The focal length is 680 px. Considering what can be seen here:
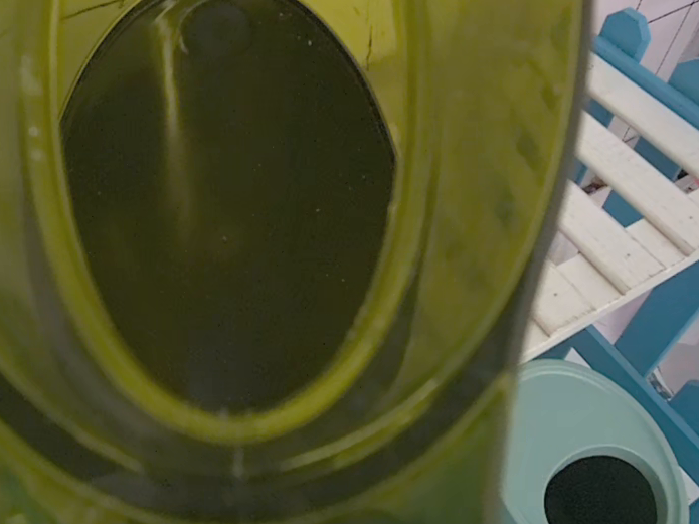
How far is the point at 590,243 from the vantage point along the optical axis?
0.815 feet

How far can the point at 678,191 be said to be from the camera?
10.59 inches

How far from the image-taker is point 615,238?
253mm

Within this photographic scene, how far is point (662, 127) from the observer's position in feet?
0.937

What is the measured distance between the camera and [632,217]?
286mm

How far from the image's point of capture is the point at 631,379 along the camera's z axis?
1.119ft

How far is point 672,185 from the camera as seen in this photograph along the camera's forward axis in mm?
270

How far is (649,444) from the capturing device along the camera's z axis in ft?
1.032

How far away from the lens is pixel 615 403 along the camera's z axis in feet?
1.049
